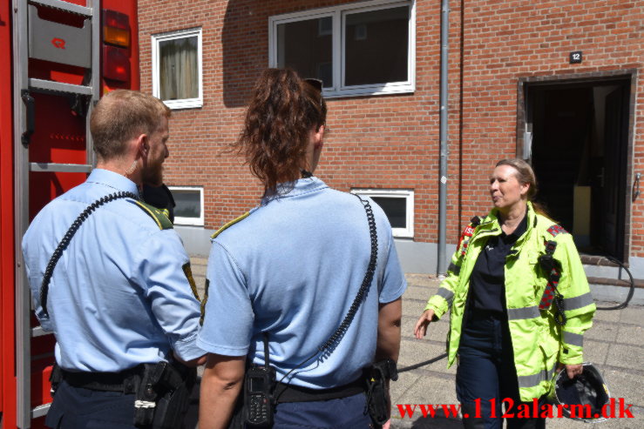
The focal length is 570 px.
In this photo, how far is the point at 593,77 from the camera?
26.2ft

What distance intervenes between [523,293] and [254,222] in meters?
1.95

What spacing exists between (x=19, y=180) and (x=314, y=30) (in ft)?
28.9

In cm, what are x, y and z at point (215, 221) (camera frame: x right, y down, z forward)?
(-215, 14, 1147)

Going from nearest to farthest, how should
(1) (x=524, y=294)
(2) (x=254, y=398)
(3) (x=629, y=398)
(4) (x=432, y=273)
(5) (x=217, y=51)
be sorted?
(2) (x=254, y=398) < (1) (x=524, y=294) < (3) (x=629, y=398) < (4) (x=432, y=273) < (5) (x=217, y=51)

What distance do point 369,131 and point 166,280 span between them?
26.5 feet

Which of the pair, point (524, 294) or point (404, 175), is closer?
point (524, 294)

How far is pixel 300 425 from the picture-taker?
1.76 meters

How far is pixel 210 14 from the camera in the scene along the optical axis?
11.2m

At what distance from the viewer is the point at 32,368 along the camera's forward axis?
104 inches

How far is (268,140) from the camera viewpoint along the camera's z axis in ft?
5.83

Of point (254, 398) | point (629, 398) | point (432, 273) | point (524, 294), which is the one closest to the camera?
point (254, 398)

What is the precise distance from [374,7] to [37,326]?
28.3 ft

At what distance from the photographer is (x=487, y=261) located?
3.32 meters

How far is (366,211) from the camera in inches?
74.2

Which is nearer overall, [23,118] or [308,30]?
[23,118]

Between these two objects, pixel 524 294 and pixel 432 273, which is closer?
pixel 524 294

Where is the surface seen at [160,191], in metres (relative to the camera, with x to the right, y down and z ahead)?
(-0.93, -0.13, 3.26)

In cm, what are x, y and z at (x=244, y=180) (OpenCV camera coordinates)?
(-152, -66, 1109)

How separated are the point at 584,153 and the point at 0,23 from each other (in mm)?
11609

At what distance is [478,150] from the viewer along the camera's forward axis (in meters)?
8.85

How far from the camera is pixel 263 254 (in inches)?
66.0

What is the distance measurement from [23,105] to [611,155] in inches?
328
